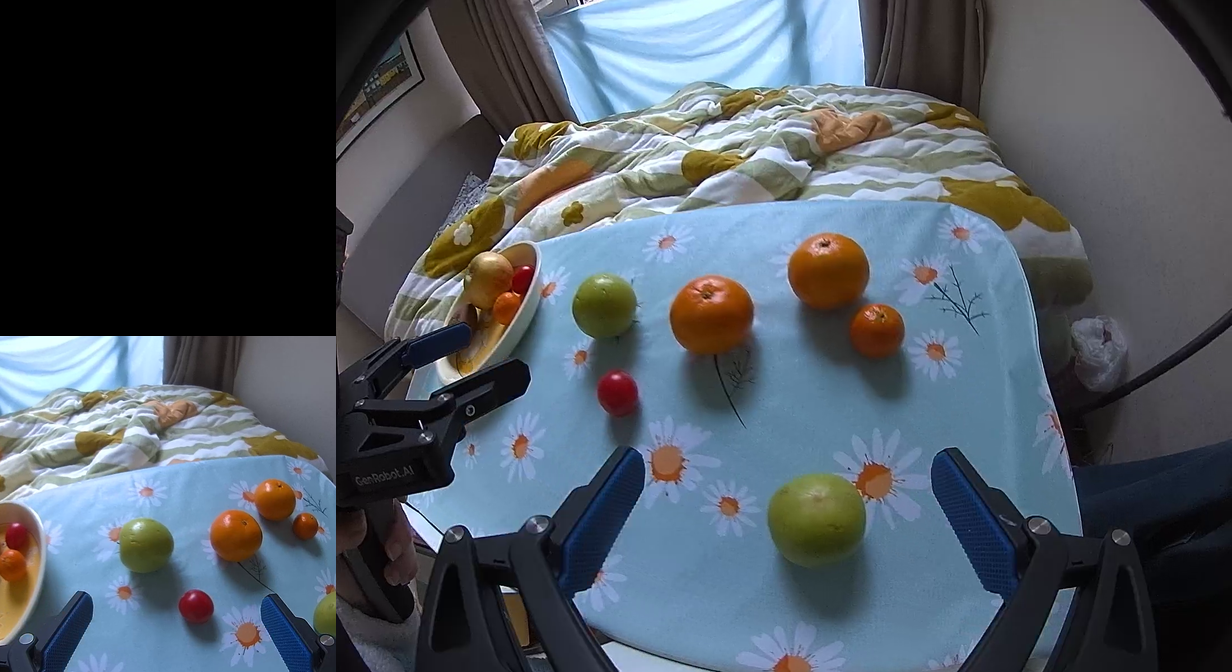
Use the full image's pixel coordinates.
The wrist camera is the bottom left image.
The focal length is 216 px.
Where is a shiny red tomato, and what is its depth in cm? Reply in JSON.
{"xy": [195, 606], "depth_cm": 18.3}
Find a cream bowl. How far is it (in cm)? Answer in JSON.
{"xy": [35, 544], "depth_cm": 21.9}
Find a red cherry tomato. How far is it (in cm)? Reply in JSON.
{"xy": [16, 535], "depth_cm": 20.2}
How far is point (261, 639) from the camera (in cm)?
18.9
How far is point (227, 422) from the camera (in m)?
0.774
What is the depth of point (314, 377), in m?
0.574
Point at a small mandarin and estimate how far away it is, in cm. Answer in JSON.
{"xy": [12, 566], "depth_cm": 17.7}
